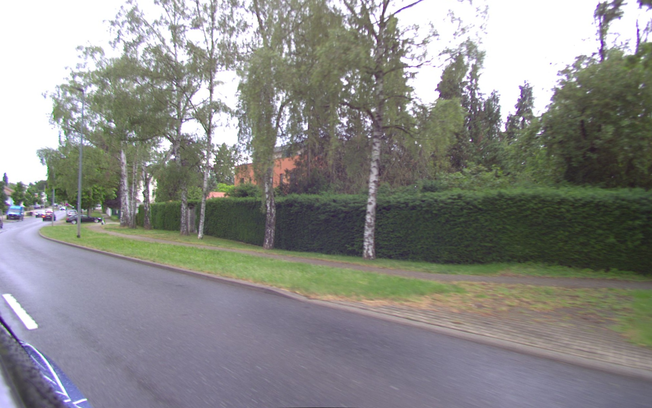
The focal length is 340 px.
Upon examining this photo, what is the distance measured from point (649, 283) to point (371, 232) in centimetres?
848

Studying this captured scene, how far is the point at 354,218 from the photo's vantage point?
49.6 feet

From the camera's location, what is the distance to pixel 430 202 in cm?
1281

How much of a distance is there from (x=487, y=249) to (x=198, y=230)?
20695mm

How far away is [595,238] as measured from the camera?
9.90 m

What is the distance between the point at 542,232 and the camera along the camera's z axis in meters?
10.7

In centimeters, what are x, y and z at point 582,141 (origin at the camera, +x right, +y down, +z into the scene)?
(936, -213, 1214)

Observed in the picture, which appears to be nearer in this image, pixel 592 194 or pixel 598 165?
pixel 592 194

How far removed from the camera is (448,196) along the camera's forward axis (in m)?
12.8

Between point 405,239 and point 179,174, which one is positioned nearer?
point 405,239

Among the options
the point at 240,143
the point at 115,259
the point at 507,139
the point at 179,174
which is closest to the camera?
the point at 115,259

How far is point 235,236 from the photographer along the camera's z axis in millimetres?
21577

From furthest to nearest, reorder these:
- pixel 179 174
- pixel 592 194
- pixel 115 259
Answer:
pixel 179 174 > pixel 115 259 > pixel 592 194

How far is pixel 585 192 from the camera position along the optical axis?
1015 centimetres

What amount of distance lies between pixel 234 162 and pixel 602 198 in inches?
558

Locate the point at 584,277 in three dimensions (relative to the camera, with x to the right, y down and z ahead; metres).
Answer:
(6.72, 1.85, 8.64)

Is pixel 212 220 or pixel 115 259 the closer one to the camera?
pixel 115 259

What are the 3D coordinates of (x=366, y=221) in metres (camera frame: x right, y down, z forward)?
(1.96, 0.79, 14.66)

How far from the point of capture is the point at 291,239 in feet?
59.3

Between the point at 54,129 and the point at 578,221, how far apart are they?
46200 millimetres

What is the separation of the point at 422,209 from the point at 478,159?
1918 centimetres

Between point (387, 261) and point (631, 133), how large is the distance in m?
8.68

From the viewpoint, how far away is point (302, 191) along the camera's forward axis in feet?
67.7
